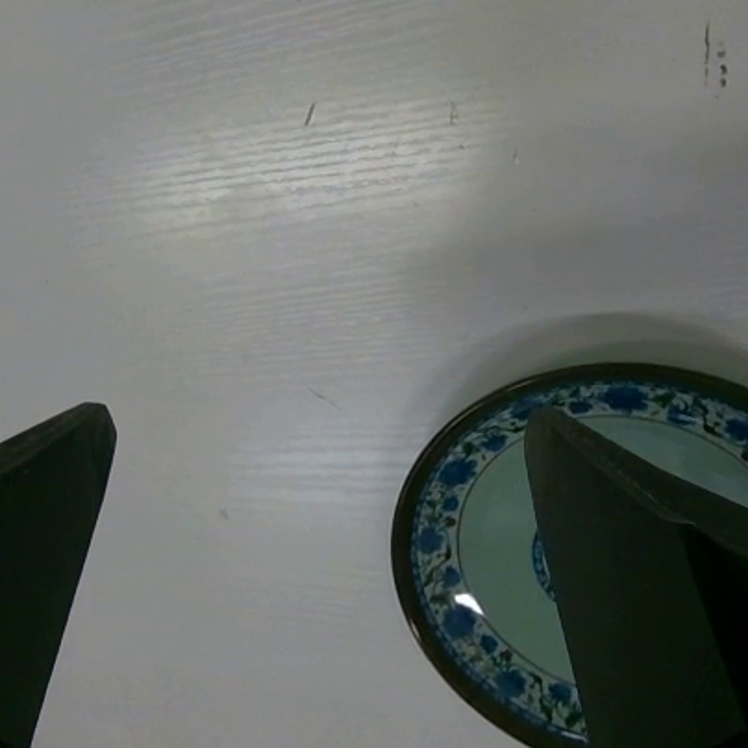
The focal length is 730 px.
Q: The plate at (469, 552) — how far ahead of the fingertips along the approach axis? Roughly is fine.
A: 23 mm
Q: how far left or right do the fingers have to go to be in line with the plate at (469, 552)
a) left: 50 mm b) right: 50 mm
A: b)
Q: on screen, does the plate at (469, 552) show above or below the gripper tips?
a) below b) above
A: a)
